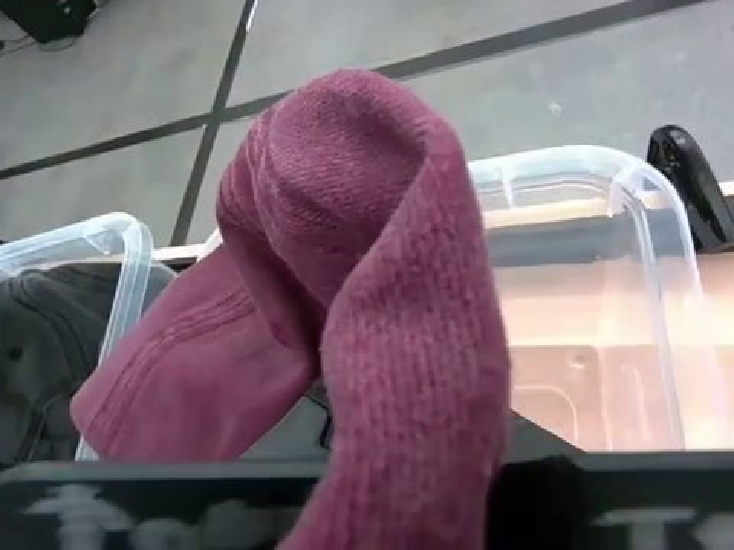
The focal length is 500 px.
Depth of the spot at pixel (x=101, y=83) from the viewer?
About 2.49 meters.
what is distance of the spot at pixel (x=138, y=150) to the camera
About 2.09 meters.
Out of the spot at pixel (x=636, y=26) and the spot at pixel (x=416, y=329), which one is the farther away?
The spot at pixel (x=636, y=26).
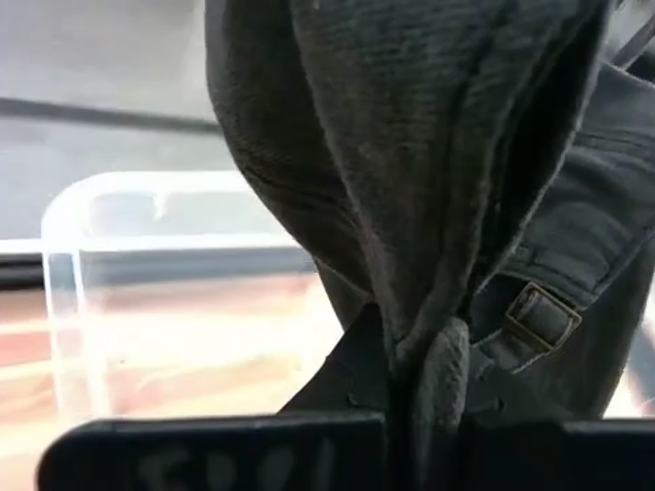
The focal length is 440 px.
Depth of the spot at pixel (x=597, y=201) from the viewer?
About 0.15 meters.
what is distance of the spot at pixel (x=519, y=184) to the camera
About 0.07 meters.
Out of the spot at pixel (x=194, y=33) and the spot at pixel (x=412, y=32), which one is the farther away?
The spot at pixel (x=194, y=33).
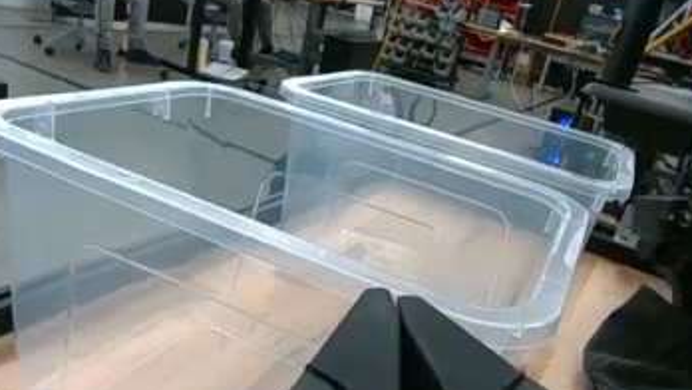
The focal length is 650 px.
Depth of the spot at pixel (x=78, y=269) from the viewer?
About 0.27 meters.
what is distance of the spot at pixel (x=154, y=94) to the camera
About 0.35 meters.
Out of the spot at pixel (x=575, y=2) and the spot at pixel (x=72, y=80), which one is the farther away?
The spot at pixel (x=575, y=2).
